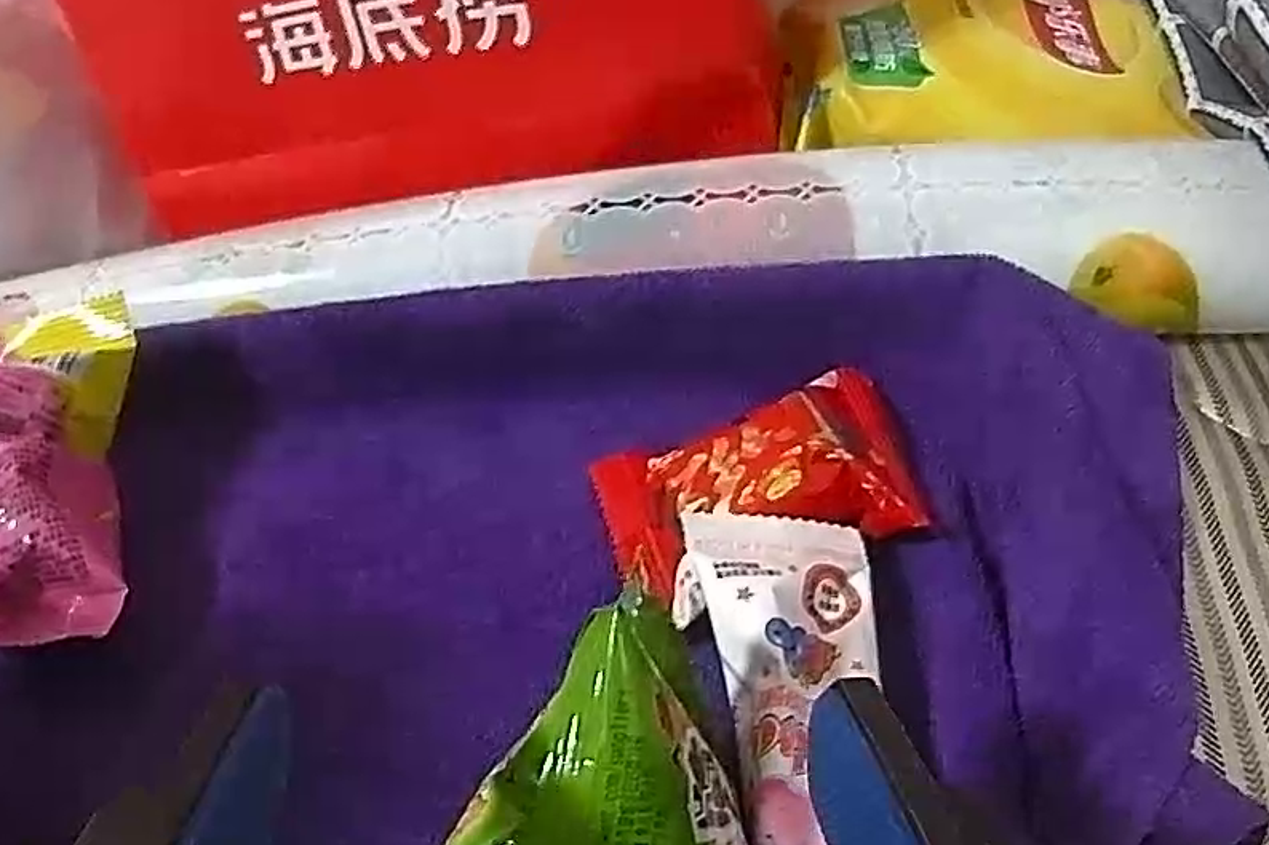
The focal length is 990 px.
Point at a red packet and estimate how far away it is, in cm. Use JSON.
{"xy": [756, 465], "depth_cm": 19.5}
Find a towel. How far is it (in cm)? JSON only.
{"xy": [373, 473], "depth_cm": 25.2}
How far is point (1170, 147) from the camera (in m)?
0.227
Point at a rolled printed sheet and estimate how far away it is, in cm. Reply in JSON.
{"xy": [692, 234], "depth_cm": 24.2}
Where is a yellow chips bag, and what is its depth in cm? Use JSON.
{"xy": [980, 58], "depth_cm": 27.5}
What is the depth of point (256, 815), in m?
0.096
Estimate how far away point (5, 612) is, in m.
0.213
